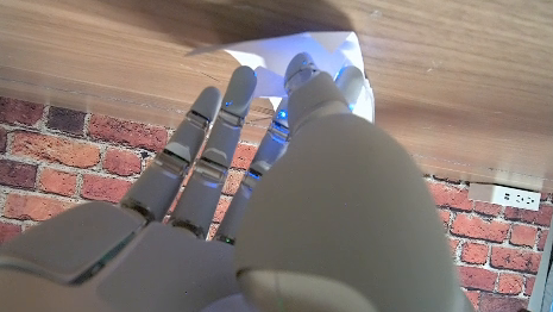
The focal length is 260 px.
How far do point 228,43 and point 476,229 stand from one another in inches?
36.52

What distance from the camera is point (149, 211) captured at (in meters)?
0.095

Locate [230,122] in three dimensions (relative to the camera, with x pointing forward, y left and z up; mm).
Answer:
(134, 24, 16)

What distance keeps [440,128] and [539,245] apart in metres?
0.906

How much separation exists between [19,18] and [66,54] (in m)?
0.058

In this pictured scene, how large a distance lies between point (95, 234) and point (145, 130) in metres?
0.636

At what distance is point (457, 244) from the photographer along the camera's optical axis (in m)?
0.799

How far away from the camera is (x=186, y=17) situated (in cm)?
13.3

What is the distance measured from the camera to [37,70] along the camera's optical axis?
0.917 ft

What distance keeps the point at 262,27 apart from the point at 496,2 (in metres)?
0.087

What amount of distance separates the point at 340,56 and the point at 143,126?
0.609m

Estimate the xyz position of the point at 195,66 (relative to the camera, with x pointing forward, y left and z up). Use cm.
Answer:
(19.8, 6.1, 6.2)

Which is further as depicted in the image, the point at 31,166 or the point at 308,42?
the point at 31,166

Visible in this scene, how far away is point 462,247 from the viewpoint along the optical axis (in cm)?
80.3

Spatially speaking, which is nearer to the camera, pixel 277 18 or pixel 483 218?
pixel 277 18

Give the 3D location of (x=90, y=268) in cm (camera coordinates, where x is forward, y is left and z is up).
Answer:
(5.1, 4.0, -2.2)

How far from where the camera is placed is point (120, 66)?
0.222 meters

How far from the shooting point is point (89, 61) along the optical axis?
0.221 m

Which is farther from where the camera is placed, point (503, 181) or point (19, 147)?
point (503, 181)

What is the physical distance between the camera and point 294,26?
129 mm

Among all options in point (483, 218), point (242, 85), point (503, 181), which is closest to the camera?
point (242, 85)

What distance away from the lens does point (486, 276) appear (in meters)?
0.821

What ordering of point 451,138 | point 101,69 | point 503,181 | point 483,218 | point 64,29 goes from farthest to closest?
point 483,218 > point 503,181 > point 451,138 > point 101,69 > point 64,29
